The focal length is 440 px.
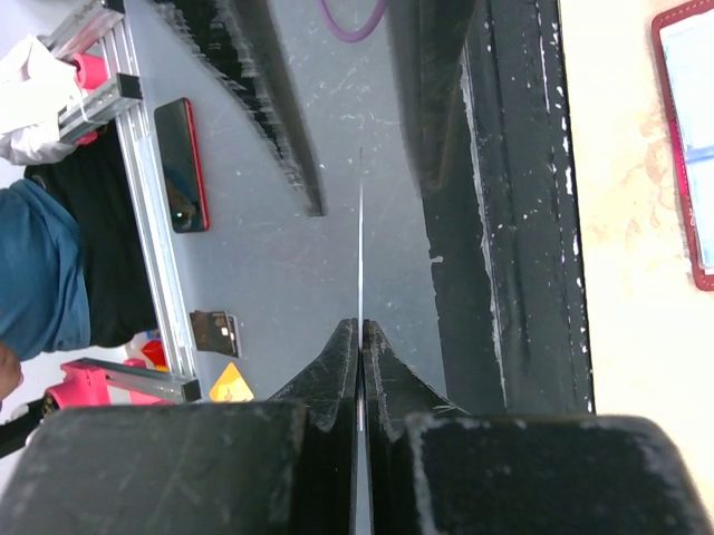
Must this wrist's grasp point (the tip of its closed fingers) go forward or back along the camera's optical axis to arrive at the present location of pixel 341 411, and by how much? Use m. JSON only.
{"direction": "back", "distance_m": 0.078}

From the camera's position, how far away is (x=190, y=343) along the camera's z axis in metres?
0.612

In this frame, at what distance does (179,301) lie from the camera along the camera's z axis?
0.607 m

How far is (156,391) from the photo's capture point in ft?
2.113

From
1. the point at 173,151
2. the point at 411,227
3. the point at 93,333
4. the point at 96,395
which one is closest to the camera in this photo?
the point at 411,227

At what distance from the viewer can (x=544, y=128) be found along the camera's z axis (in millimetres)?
289

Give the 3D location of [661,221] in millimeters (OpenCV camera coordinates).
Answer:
(178, -32, 262)

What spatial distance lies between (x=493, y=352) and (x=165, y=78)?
491 mm

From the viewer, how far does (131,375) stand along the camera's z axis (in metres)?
0.696

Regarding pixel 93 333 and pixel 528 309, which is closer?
pixel 528 309

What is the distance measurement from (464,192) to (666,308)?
151 mm

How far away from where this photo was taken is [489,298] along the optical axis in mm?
332

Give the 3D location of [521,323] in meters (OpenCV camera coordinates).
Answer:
(0.115, 0.036, 0.322)

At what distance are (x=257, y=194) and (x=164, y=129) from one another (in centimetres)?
17.5

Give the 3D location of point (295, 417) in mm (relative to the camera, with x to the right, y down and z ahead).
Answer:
(-6, 12, 36)

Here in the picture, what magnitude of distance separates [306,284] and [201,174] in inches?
7.86

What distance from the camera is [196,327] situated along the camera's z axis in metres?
0.586

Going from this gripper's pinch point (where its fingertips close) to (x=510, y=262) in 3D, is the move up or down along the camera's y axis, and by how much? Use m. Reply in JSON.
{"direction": "up", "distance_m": 0.027}

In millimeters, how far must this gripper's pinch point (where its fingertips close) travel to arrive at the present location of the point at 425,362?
241

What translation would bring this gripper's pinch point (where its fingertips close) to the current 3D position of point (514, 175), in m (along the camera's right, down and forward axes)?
(0.105, -0.087, 0.156)

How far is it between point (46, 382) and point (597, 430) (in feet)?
3.638

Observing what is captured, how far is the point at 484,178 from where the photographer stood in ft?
1.045

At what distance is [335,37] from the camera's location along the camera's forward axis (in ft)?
1.215

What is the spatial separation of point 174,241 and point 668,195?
1.788ft

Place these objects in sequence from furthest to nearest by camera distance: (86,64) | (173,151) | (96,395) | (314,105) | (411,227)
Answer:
(96,395)
(86,64)
(173,151)
(314,105)
(411,227)
